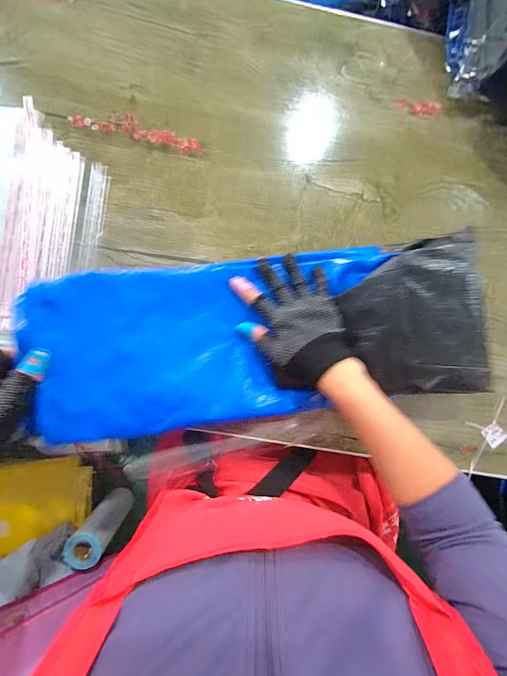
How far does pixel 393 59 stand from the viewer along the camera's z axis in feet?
1.394

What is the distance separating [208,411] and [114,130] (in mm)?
389

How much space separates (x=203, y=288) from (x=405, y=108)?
1.237ft

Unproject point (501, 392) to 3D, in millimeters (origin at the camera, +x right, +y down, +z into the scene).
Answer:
(344, 76, 419)

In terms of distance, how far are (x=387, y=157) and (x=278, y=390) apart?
1.151 feet

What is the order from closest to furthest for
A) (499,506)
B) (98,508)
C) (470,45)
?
(470,45)
(499,506)
(98,508)

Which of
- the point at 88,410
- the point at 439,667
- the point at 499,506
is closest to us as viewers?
the point at 439,667

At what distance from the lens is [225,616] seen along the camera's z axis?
0.596 feet

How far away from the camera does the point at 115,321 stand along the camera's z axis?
1.159ft

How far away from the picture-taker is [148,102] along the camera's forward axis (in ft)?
1.325

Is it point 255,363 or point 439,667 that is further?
point 255,363

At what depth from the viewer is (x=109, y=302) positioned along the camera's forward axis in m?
0.350

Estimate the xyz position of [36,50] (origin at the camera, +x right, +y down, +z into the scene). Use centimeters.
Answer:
(-28.4, -37.6, 39.6)

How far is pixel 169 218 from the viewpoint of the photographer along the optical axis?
40.1cm

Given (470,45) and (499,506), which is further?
(499,506)

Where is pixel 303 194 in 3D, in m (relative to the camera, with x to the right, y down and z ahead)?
(0.068, -0.194, 0.410)

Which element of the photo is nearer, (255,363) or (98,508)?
(255,363)

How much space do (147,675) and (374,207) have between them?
490 millimetres

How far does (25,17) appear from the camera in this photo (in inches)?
15.63

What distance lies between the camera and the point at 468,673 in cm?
15.9

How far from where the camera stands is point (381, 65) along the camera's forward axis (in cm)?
42.1

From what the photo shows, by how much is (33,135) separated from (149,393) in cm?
36.4

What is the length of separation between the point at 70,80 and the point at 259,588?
0.592 metres
